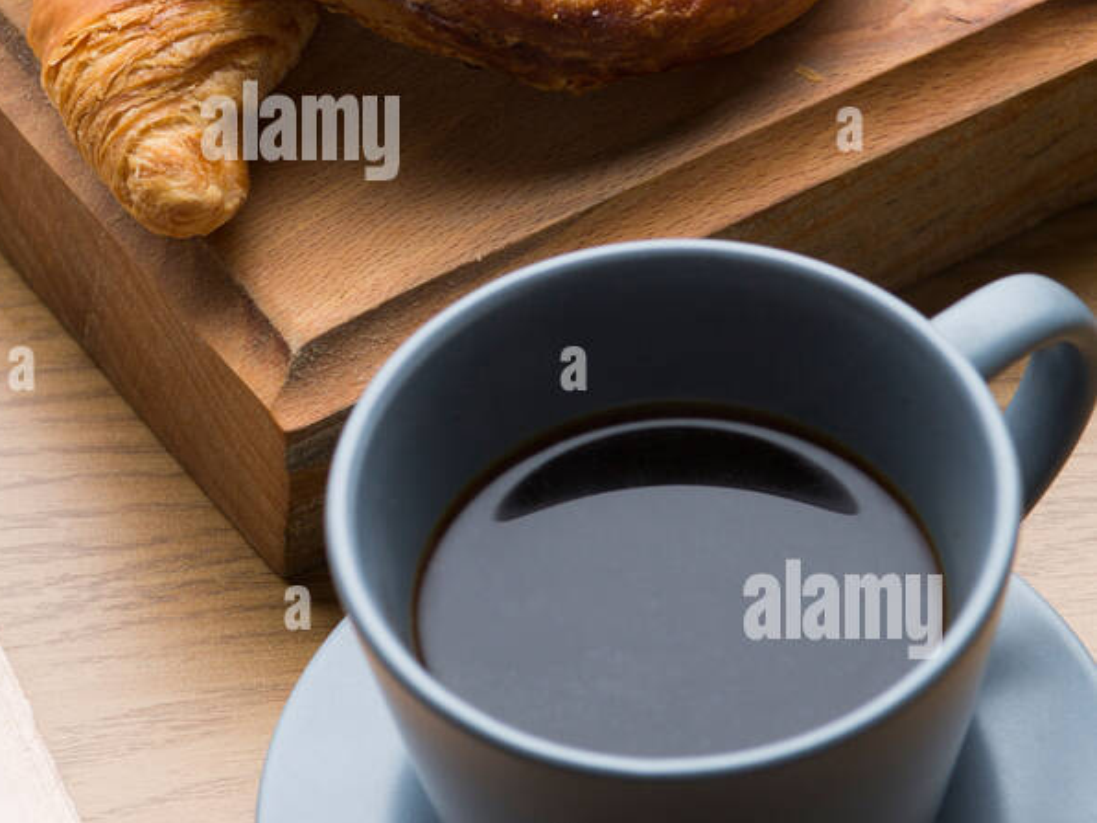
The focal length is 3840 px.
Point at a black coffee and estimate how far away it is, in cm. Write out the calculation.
Location: (676, 586)
Edge pixels: (420, 597), (937, 577)
Size in the image = sqrt((937 - 420)^2 + (597 - 577)^2) = 517 px
Real size ≈ 5.9 cm
Depth = focal length * real size / size in the image = 3840 * 5.9 / 517 = 43.8 cm
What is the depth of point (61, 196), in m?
0.53
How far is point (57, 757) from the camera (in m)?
0.50
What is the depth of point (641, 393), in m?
0.45
